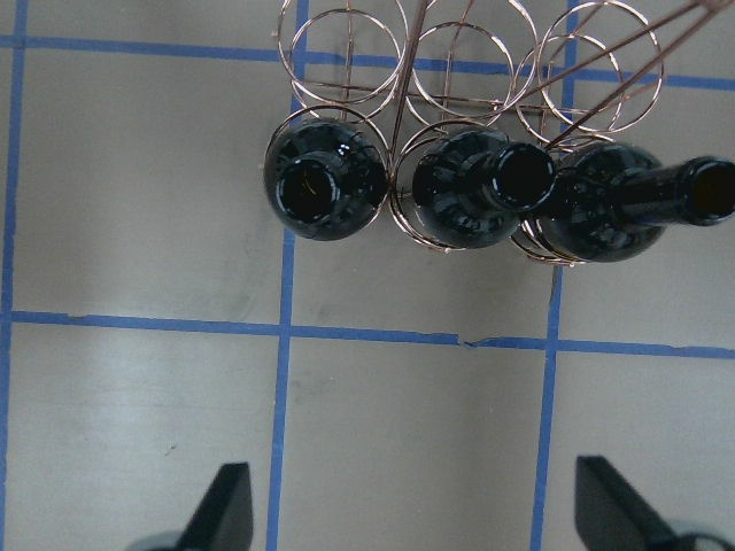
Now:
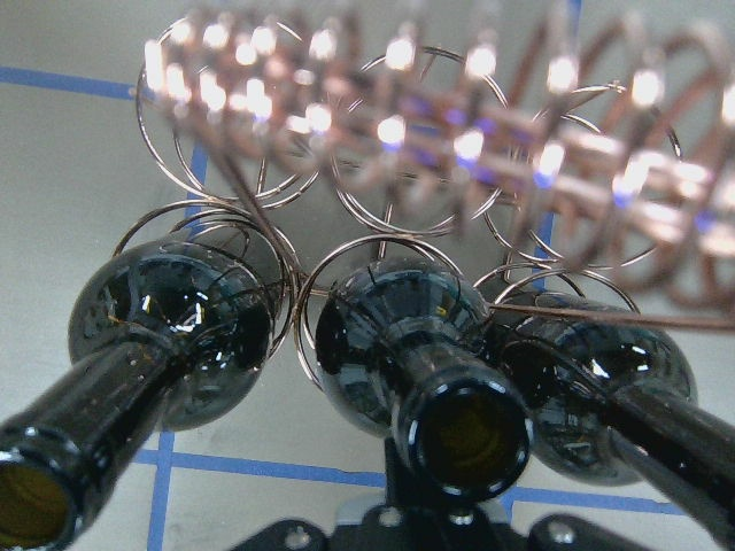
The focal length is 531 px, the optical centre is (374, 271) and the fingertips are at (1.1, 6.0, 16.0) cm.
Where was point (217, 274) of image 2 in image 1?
[352, 133]
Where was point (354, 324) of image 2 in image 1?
[438, 172]
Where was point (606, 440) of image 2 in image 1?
[614, 217]
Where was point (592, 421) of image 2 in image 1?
[602, 208]
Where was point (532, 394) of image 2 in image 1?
[565, 207]
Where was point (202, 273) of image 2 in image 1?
[342, 132]
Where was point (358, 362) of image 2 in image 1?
[447, 189]
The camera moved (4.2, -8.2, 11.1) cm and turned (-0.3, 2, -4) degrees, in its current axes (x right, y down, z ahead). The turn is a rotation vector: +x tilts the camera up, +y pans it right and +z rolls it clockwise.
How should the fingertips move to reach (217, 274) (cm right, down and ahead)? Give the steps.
In image 1: (352, 133)
Lens distortion: small
With the camera's turn undone = (352, 133) rotated by (0.3, -2, 4) degrees = (343, 128)
Disparity in y = 128 - 274 = -146 px
Pixels from centre = 128 - 271 = -143 px
Depth = (focal length * move down - pixels from centre * move ahead) / disparity = (531 * (-8.2) - (-143) * 11.1) / (-146) = (-4354.2 - (-1587.3)) / (-146) = -2766.9 / (-146) = 19.0 cm
Right of the camera = (x - centre x) * depth / focal length = (217 - 374) * 19.0 / 531 = -5.6 cm
Down from the camera = (y - centre y) * depth / focal length = (274 - 271) * 19.0 / 531 = 0.1 cm
Offset = (right, down, depth) - fingertips = (-5.6, 0.1, 19.0) - (1.1, 6.0, 16.0) = (-6.7, -5.9, 3.0) cm
Between the fingers? no
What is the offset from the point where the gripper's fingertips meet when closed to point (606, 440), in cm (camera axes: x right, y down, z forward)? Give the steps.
In image 1: (614, 217)
Lens distortion: small
With the camera's turn undone = (614, 217) rotated by (0.3, -2, 4) degrees = (595, 231)
Disparity in y = 231 - 440 = -209 px
Pixels from centre = 231 - 271 = -40 px
Depth = (focal length * move down - pixels from centre * move ahead) / disparity = (531 * (-8.2) - (-40) * 11.1) / (-209) = (-4354.2 - (-444)) / (-209) = -3910.2 / (-209) = 18.7 cm
Right of the camera = (x - centre x) * depth / focal length = (606 - 374) * 18.7 / 531 = 8.2 cm
Down from the camera = (y - centre y) * depth / focal length = (440 - 271) * 18.7 / 531 = 6.0 cm
Offset = (right, down, depth) - fingertips = (8.2, 6.0, 18.7) - (1.1, 6.0, 16.0) = (7.1, 0.0, 2.7) cm
Between the fingers? no
